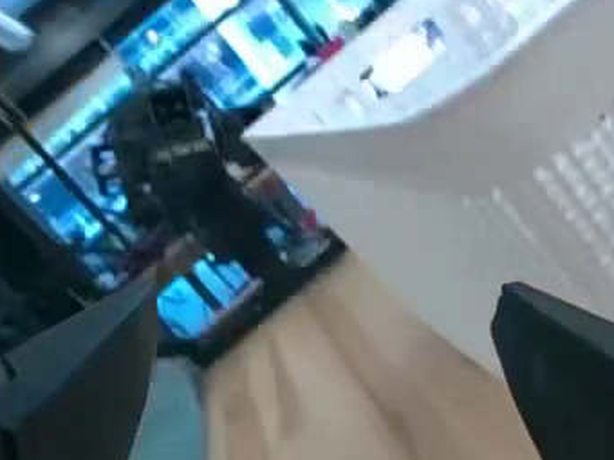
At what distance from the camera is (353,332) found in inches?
22.70

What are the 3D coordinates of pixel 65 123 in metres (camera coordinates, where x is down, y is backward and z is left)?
(-0.755, -4.073, 1.708)

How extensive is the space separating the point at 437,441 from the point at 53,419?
350 millimetres

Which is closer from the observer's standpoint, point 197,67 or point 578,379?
point 578,379

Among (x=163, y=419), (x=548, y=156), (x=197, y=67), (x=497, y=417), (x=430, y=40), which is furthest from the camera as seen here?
(x=197, y=67)

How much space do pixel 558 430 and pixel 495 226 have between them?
0.226ft

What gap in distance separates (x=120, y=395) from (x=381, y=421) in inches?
14.65

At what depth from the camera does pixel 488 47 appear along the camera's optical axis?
1.607ft

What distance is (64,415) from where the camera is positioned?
6.9 centimetres

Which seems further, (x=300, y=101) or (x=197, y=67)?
(x=197, y=67)

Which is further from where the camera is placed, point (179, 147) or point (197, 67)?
point (197, 67)

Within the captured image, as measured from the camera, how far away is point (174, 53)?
4052 mm

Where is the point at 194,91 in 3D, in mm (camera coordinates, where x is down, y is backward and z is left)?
(-150, -625, 122)

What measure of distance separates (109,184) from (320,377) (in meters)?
0.281

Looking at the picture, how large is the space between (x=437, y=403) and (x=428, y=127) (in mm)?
317

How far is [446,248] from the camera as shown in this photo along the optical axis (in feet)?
0.664

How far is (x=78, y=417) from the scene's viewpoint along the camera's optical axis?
73 mm

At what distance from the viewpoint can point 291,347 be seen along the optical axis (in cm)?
65.0

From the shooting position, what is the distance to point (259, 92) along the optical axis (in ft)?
13.663

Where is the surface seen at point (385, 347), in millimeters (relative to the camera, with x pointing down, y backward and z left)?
(101, -514, -67)

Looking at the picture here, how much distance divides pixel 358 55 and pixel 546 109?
0.367m

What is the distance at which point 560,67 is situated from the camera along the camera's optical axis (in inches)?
4.88

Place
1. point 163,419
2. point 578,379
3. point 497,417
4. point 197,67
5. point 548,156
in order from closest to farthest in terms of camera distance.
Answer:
point 578,379 → point 548,156 → point 497,417 → point 163,419 → point 197,67
